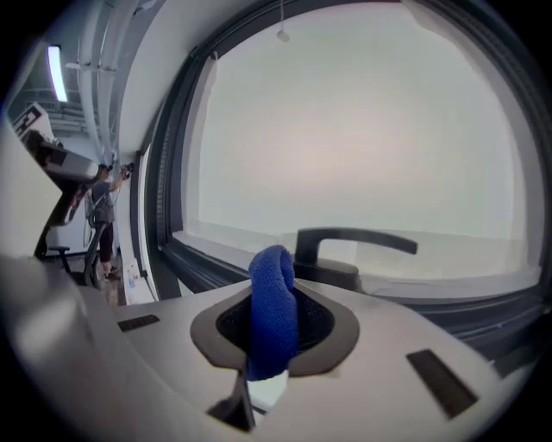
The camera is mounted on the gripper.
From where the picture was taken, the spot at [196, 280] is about 182 millimetres away.
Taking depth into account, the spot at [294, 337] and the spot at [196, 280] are 192 millimetres apart.
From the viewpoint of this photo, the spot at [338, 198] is 151 millimetres away.
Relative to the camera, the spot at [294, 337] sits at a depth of 61 millimetres.
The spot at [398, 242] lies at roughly 94 millimetres from the camera.
